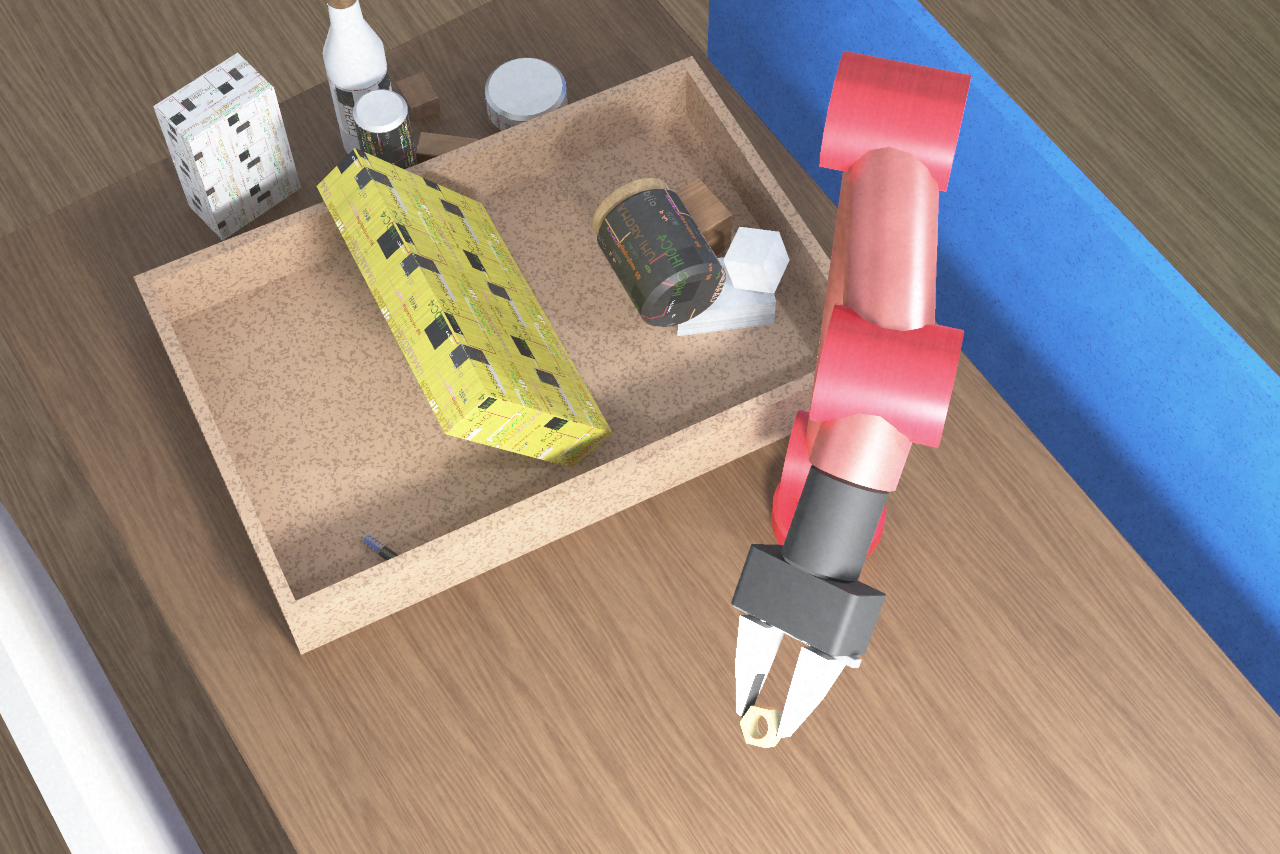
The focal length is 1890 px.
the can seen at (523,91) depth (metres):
2.0
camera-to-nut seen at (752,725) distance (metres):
1.3
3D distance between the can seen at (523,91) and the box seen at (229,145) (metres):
0.3
